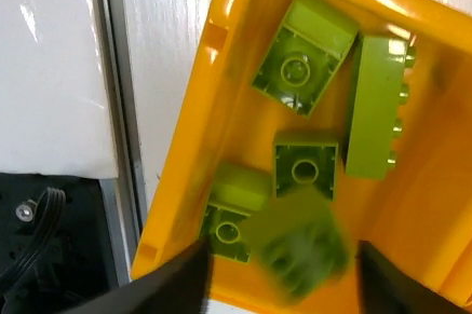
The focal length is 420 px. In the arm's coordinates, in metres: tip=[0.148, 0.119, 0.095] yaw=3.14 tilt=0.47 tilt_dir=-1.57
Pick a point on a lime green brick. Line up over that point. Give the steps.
Lime green brick: at (315, 36)
Going straight down, the gripper lands at: (291, 177)
Gap right in the picture ≈ 0.011 m
Gap up in the picture ≈ 0.067 m
Picture right, in the arm's axes = (cos(yaw), sin(yaw)) = (cos(3.14), sin(3.14)) = (-1.000, 0.002)
Picture up, in the arm's axes = (-sin(yaw), cos(yaw)) = (-0.002, -1.000)
Move = gap right · picture right + gap up · picture up = 0.011 · (-1.000, 0.002) + 0.067 · (-0.002, -1.000) = (-0.011, -0.067) m
New position = tip + move = (0.148, 0.119) + (-0.011, -0.067) = (0.137, 0.052) m
Length of the move = √((-0.011)² + (-0.067)²) = 0.068 m
Lined up before moving (within 0.02 m)? 0.068 ≥ 0.02, so no
